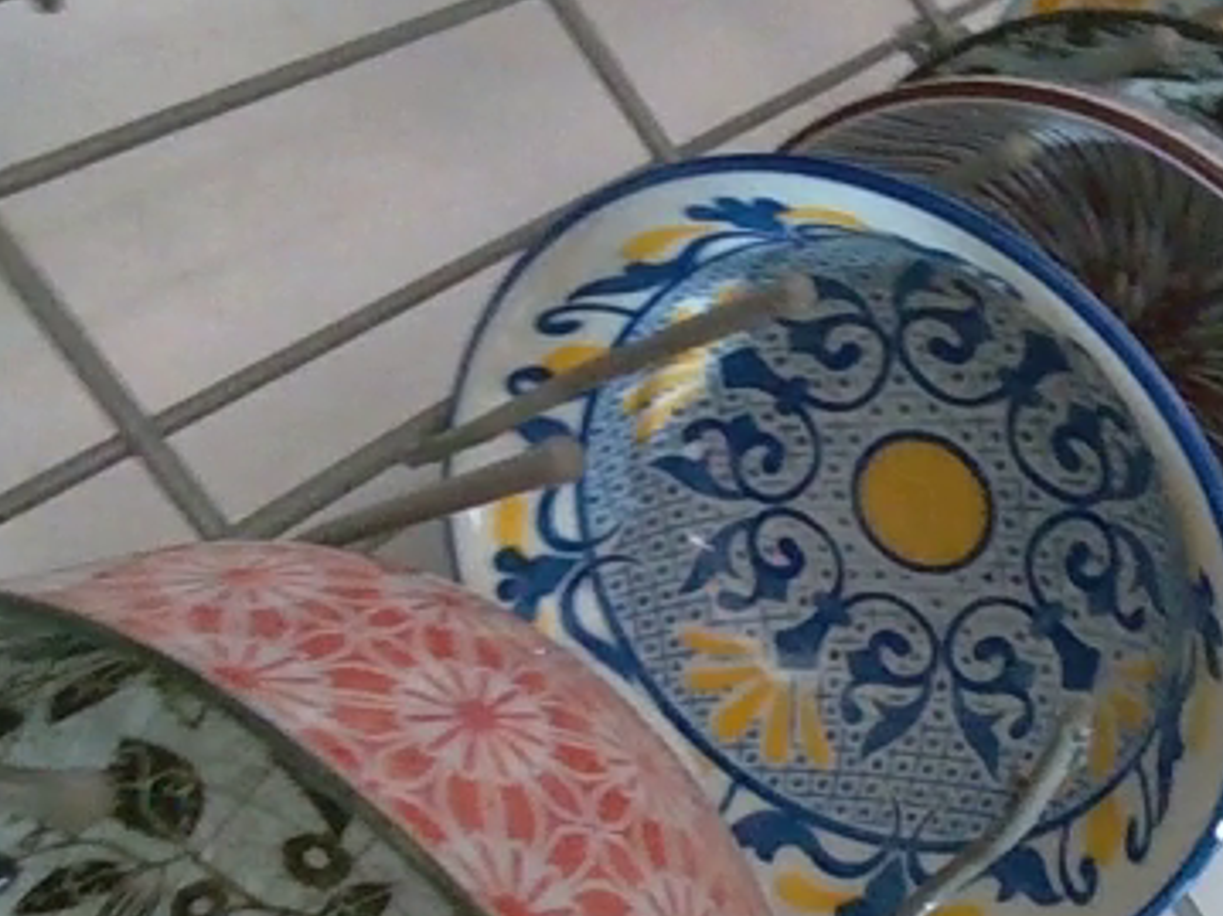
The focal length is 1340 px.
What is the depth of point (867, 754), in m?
0.226
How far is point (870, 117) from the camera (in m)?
0.179
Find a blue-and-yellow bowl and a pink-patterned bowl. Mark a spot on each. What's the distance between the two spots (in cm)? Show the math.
Blue-and-yellow bowl: at (907, 536), depth ≈ 22.1 cm
Pink-patterned bowl: at (499, 771), depth ≈ 10.6 cm
Gap in the image plane ≈ 4.7 cm
Depth gap = 22.1 − 10.6 = 11.5 cm
Straight-line distance = √(gap in the image plane² + depth gap²) = √(4.7² + 11.5²) = 12.4 cm
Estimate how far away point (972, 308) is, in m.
0.193
